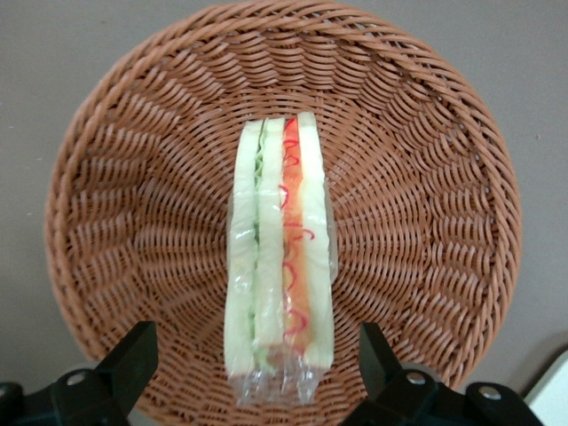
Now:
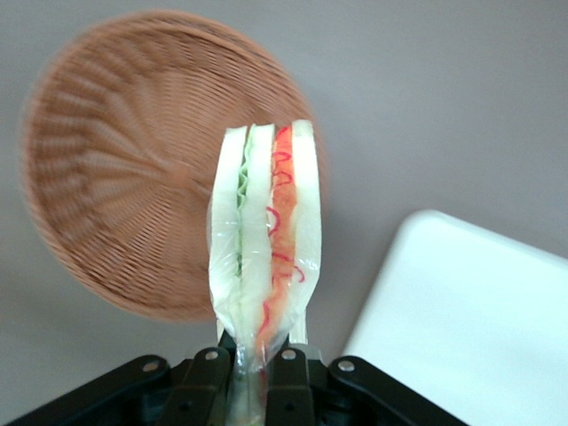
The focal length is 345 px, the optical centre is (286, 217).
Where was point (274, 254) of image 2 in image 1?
moved
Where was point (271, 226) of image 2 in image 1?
moved
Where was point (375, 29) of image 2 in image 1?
out of view
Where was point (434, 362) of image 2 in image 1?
out of view
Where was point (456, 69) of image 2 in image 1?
out of view
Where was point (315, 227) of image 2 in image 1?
moved
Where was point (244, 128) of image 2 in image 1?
moved
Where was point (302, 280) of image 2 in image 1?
moved
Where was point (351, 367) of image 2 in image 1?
on the gripper
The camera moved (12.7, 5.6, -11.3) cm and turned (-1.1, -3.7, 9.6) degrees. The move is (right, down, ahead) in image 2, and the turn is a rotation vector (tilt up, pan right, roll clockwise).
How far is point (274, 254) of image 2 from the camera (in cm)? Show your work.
Match in image 1: it moved, so can't triangulate
Depth ≈ 14.3 cm
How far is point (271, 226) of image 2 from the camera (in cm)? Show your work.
Match in image 1: it moved, so can't triangulate
Depth ≈ 14.8 cm
